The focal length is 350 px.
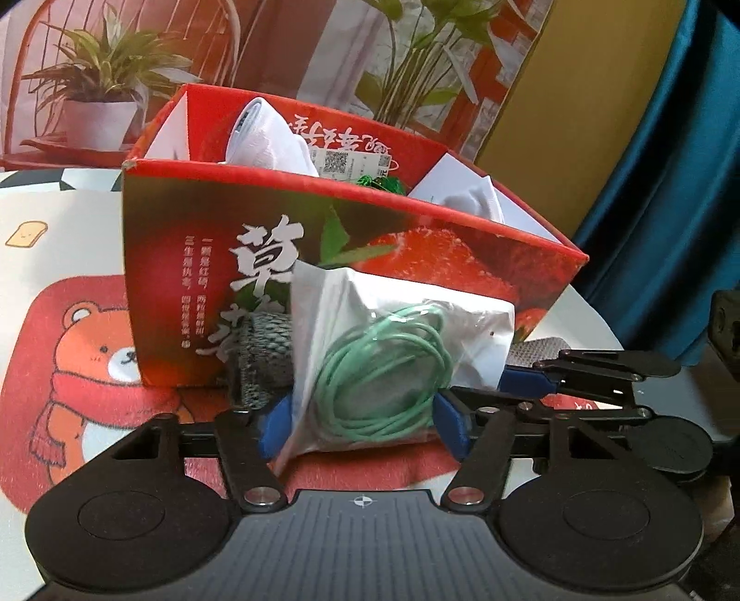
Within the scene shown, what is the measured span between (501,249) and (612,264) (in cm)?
61.5

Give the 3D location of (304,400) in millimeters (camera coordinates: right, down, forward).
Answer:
(-23, 34, 128)

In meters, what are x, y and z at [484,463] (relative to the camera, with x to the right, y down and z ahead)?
(0.028, 0.035, 0.070)

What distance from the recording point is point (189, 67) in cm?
37.1

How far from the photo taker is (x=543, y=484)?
57 millimetres

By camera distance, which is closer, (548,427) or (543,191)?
(548,427)

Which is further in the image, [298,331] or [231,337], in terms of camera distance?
[231,337]

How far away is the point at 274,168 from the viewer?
165 millimetres

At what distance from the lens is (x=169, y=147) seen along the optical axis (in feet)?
0.540

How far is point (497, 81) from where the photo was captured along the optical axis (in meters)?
0.542

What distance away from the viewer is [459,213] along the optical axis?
0.500ft

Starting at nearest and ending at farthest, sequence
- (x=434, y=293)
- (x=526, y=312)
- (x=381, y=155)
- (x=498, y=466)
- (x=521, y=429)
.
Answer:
1. (x=498, y=466)
2. (x=521, y=429)
3. (x=434, y=293)
4. (x=526, y=312)
5. (x=381, y=155)

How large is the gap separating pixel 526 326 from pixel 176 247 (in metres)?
0.259

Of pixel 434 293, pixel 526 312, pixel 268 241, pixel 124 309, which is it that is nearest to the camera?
pixel 268 241

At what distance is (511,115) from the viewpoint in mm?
597

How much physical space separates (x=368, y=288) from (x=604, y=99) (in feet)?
2.862

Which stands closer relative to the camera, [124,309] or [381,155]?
[124,309]

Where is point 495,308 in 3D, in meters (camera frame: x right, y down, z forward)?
(0.068, -0.002, 0.166)

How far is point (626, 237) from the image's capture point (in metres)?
0.570

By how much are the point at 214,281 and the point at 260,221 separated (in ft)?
0.108

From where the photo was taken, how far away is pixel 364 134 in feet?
1.089

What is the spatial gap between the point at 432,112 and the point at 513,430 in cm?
65.3

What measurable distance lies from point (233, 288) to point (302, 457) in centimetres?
9.5
